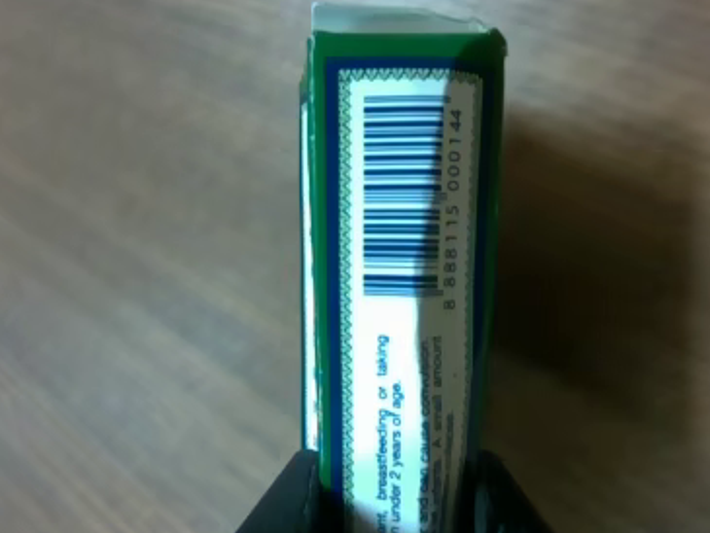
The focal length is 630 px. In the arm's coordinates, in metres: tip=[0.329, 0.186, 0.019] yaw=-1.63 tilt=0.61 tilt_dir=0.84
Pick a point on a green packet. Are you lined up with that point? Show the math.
Green packet: at (401, 84)
Where the gripper would land if lowered vertically: (397, 480)
Gap right in the image ≈ 0.012 m
Gap up in the image ≈ 0.054 m
Image right, in the arm's axes = (cos(yaw), sin(yaw)) = (cos(-1.63), sin(-1.63)) = (-0.059, -0.998)
Image up, in the arm's axes = (-sin(yaw), cos(yaw)) = (0.998, -0.059)
Move = gap right × image right + gap up × image up = 0.012 × (-0.059, -0.998) + 0.054 × (0.998, -0.059) = (0.053, -0.015) m
Target = tip + move = (0.329, 0.186) + (0.053, -0.015) = (0.382, 0.171) m
Length of the move = √(0.053² + (-0.015)²) = 0.055 m
Lined up (within 0.02 m)? 0.055 ≥ 0.02, so no
